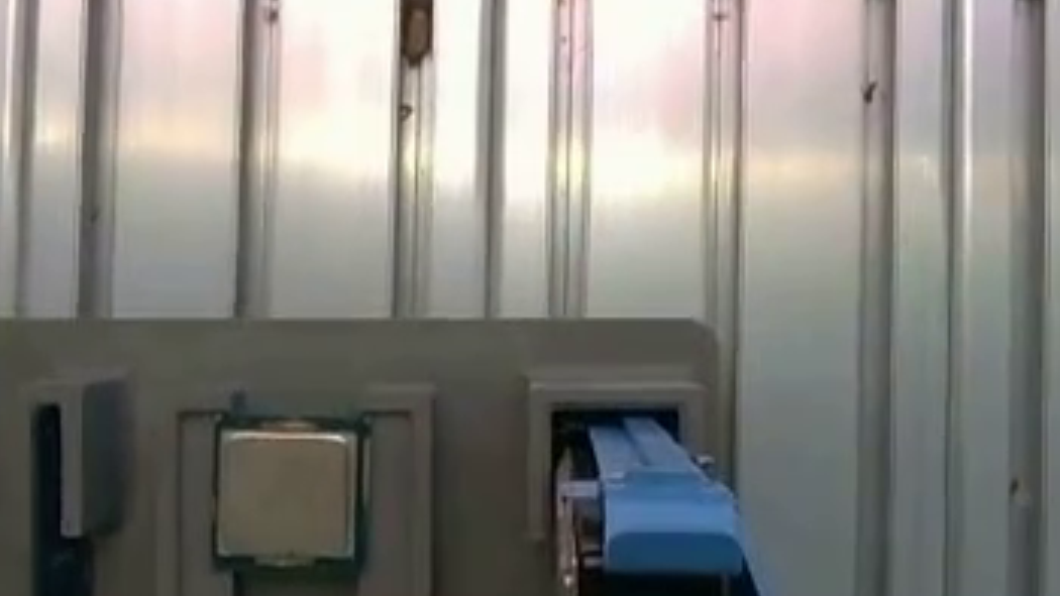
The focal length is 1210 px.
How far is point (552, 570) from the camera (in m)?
0.292
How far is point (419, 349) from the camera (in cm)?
29.7
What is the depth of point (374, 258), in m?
0.306
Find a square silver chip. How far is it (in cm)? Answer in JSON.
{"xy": [286, 479], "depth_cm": 28.3}
